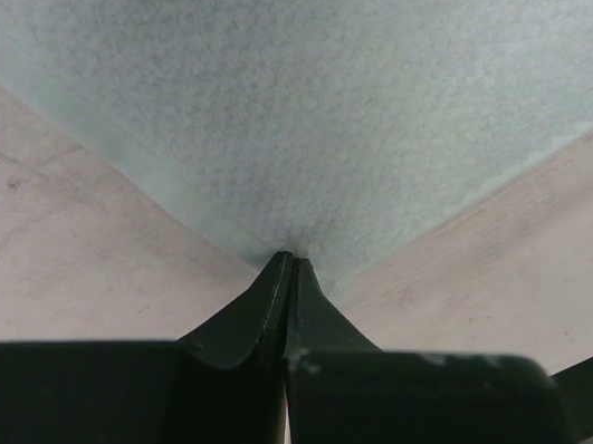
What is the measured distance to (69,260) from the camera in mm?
135

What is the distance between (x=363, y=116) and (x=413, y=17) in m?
0.027

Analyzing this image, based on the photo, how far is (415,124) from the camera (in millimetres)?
123

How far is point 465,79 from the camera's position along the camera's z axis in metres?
0.116

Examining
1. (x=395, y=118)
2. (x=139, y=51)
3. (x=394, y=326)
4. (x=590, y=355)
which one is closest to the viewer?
(x=139, y=51)

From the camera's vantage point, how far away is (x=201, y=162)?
0.120 metres

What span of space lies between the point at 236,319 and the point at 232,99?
54mm

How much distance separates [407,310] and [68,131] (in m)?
0.140

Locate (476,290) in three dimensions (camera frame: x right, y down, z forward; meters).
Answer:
(0.075, 0.029, 0.182)

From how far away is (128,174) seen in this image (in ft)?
0.390

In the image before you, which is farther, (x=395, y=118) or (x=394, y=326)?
(x=394, y=326)

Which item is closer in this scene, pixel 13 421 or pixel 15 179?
pixel 13 421

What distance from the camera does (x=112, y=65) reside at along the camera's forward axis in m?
0.100

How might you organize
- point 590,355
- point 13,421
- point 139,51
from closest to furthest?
point 13,421 → point 139,51 → point 590,355

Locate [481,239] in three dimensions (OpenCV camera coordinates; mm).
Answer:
(69, 6, 161)

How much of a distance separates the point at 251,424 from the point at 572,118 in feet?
0.425

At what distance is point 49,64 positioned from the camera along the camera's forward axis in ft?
0.319

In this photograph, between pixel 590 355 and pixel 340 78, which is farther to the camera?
pixel 590 355

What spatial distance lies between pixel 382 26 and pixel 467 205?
71 millimetres

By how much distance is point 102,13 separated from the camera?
9.2 centimetres

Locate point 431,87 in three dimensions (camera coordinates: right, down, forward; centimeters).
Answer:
(3.6, -3.6, 11.6)

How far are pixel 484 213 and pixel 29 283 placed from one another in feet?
0.497

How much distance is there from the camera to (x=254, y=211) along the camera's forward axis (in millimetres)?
135
